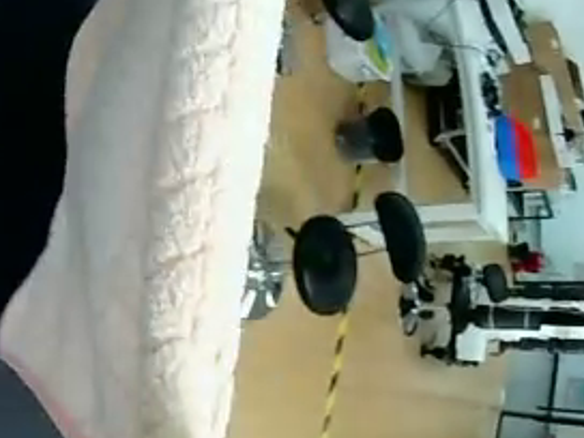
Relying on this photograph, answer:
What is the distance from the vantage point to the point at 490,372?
11.117 ft

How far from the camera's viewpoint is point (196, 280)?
11.1 cm

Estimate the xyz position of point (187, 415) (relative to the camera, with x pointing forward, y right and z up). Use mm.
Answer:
(105, -25, -50)

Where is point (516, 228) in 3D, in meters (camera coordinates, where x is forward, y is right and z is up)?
(3.753, 2.052, 0.000)

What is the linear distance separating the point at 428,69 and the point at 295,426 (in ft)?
6.141

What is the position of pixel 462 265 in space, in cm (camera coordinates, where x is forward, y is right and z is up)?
(237.3, 95.2, -21.4)

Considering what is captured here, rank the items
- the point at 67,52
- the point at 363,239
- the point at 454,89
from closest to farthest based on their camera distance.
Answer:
the point at 67,52 → the point at 363,239 → the point at 454,89

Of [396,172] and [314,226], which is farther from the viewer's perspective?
[396,172]

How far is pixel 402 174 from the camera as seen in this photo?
1981mm

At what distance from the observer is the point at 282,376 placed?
1545mm

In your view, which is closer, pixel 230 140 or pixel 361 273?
pixel 230 140

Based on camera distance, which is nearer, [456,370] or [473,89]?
[473,89]

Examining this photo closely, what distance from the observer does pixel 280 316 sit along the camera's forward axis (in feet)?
5.158

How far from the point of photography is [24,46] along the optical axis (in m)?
0.385

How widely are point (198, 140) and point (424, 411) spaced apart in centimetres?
263.7

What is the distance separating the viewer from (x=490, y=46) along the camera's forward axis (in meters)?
1.752

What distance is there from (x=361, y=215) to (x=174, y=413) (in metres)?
1.716

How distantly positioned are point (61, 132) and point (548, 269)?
14.544 ft

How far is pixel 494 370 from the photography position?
3.495 meters

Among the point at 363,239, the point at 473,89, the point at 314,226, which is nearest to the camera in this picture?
the point at 314,226

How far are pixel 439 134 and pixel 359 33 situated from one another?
1.323 m

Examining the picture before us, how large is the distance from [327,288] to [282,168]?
0.545m

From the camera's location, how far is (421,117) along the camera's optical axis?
8.593ft
